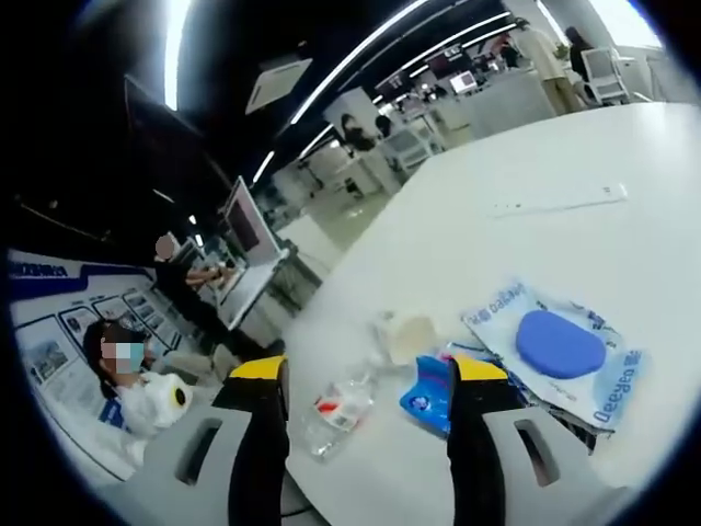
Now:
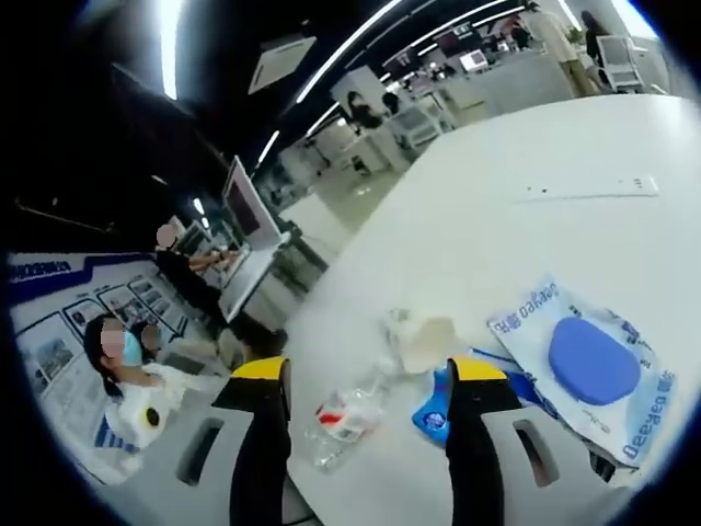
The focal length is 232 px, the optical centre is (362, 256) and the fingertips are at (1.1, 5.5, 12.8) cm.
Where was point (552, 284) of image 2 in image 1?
[519, 284]
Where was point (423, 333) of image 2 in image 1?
[406, 328]
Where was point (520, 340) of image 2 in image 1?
[491, 330]
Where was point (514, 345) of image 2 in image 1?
[485, 335]
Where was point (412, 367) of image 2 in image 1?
[398, 359]
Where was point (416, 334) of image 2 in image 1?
[400, 329]
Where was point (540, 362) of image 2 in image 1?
[508, 346]
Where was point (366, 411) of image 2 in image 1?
[359, 400]
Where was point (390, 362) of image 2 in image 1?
[378, 357]
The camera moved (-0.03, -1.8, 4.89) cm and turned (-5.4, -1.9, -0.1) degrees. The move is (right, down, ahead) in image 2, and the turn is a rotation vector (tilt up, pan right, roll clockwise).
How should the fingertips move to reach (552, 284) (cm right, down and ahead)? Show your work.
Match in image 1: (519, 284)
Lens distortion: too large to triangulate
Depth: about 19.0 cm
Right of the camera: about 20.9 cm
Down from the camera: about 3.1 cm
From the fingertips = (right, down, depth) - fingertips = (20.9, 3.1, 19.0) - (1.1, 5.5, 12.8) = (19.8, -2.4, 6.2) cm
Between the fingers? no
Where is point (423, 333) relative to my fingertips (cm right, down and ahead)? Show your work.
Match in image 1: (406, 328)
Lens distortion: small
Corrected for the turn = (406, 328) rotated by (5.4, 1.9, 0.1) degrees = (413, 305)
Shift in y = 305 - 333 = -28 px
Pixels from centre = 305 - 256 = 49 px
Depth = (focal length * move down - pixels from centre * move ahead) / shift = (232 * (-1.8) - 49 * 4.89) / (-28) = (-417.6 - 239.61) / (-28) = -657.21 / (-28) = 23.5 cm
Right of the camera: about 6.5 cm
Down from the camera: about 8.3 cm
From the fingertips = (right, down, depth) - fingertips = (6.5, 8.3, 23.5) - (1.1, 5.5, 12.8) = (5.4, 2.8, 10.7) cm
Between the fingers? no
